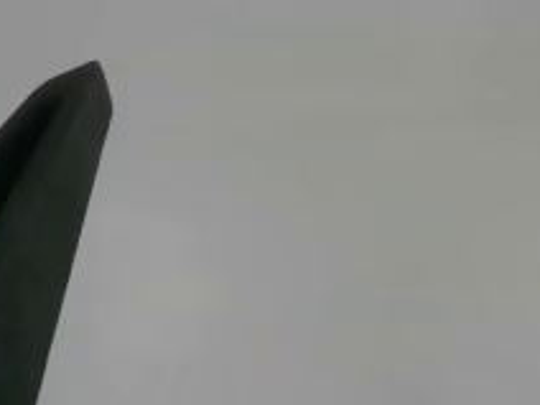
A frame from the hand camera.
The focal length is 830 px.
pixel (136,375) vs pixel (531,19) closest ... Pixel (136,375).
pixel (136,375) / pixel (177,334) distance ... 1.7 centimetres.
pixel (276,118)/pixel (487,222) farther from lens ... Pixel (276,118).
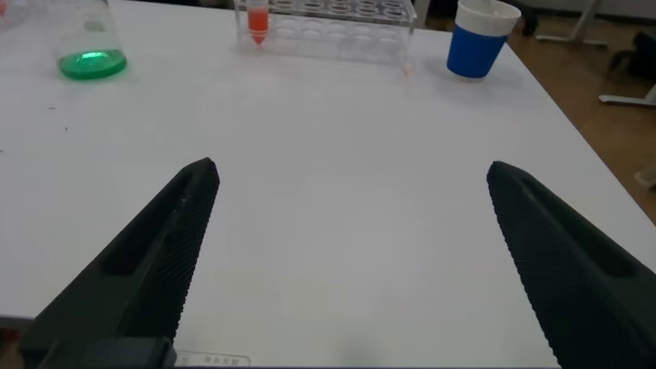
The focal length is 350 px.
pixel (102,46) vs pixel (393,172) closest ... Pixel (393,172).
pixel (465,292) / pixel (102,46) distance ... 45.9 centimetres.
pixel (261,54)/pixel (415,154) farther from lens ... Pixel (261,54).
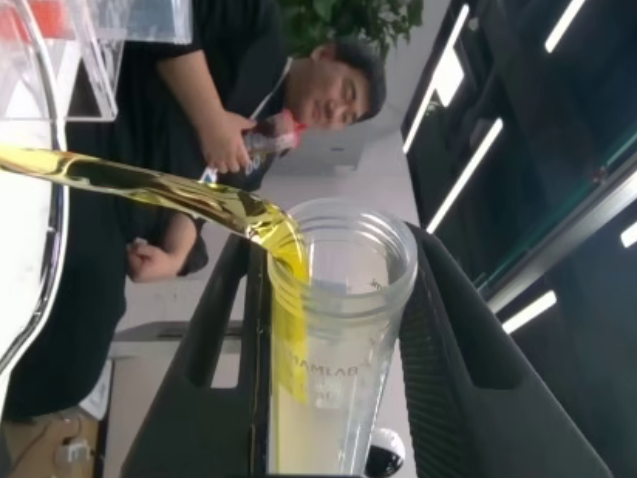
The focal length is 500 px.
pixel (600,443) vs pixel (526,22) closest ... Pixel (600,443).
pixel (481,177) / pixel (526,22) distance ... 157.5 centimetres.
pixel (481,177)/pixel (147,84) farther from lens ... Pixel (481,177).
